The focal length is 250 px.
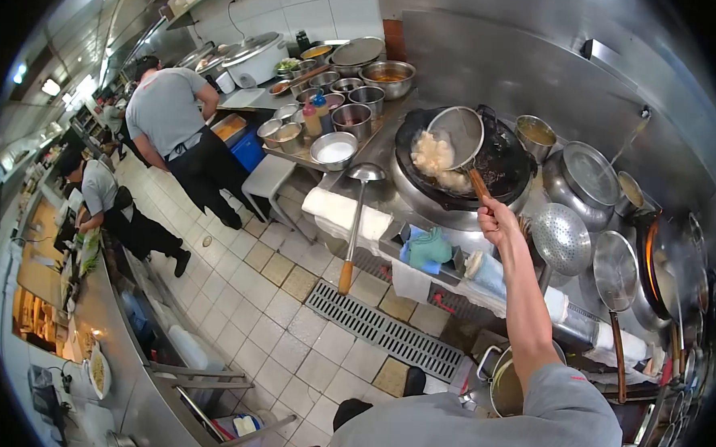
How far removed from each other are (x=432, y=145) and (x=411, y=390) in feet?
4.082

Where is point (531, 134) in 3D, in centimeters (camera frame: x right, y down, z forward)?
(72.8, -38.9, 81.6)

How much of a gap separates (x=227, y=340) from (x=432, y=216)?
5.260ft

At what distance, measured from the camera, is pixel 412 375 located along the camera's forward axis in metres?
1.194

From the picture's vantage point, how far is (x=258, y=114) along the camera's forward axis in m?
1.552

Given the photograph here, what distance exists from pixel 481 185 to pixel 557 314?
1.378ft

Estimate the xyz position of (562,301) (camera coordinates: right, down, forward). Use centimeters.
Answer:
(57.1, 20.8, 49.0)

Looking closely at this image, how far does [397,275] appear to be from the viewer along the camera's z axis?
79.0 centimetres

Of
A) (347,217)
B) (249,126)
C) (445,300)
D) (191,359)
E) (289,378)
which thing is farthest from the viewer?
(249,126)

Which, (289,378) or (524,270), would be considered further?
(289,378)

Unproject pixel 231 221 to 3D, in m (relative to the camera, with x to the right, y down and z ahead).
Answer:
(-1.070, -0.030, 1.919)

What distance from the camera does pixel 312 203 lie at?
0.820 m

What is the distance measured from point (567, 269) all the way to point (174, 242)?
2.850 m

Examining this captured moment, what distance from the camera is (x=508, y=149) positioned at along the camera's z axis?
77.0 centimetres

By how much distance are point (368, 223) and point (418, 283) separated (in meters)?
0.244

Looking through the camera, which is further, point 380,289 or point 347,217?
point 380,289

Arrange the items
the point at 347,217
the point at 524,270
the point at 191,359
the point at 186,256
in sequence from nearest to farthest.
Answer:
the point at 524,270, the point at 347,217, the point at 191,359, the point at 186,256

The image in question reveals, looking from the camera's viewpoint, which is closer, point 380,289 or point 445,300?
point 445,300

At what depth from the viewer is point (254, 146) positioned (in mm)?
1652

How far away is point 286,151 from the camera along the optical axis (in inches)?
39.98

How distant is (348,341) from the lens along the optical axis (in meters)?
1.367

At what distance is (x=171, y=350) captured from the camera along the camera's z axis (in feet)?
3.146

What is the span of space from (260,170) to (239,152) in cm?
24.3
